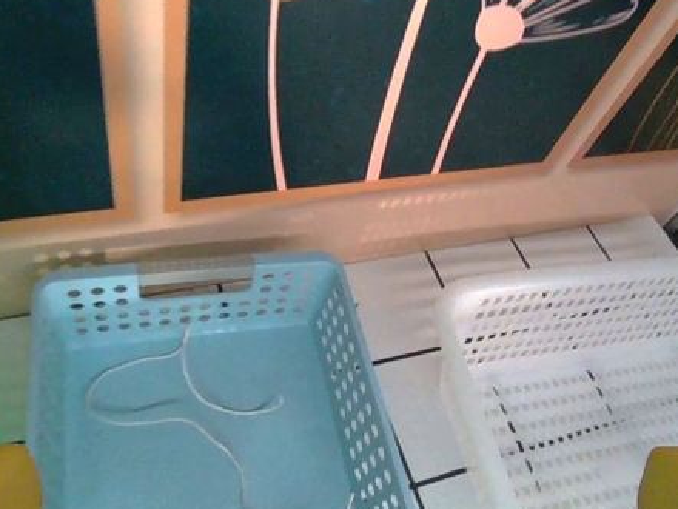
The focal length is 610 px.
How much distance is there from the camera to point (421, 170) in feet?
1.56

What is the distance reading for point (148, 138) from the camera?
1.174 ft

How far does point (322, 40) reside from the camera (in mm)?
341

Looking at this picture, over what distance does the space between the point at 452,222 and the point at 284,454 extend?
253mm

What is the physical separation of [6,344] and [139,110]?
0.725ft

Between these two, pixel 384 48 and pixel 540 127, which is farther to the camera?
pixel 540 127

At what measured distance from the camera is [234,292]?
0.45 metres

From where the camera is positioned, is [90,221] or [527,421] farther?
[527,421]

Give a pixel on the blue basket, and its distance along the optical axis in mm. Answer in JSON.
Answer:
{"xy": [362, 387], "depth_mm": 408}

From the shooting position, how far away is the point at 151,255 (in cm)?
44.8

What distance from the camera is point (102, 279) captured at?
0.40 m

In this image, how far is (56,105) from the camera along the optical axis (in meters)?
0.32

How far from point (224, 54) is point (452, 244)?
32.9 centimetres

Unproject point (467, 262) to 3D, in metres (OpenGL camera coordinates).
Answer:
(0.123, -0.008, -0.587)

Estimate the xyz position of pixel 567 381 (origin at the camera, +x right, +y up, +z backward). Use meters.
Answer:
(0.197, -0.110, -0.528)

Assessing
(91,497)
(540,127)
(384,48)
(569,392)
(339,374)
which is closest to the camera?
(384,48)

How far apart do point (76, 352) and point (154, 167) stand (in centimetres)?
16.0

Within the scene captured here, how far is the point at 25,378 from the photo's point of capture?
428mm
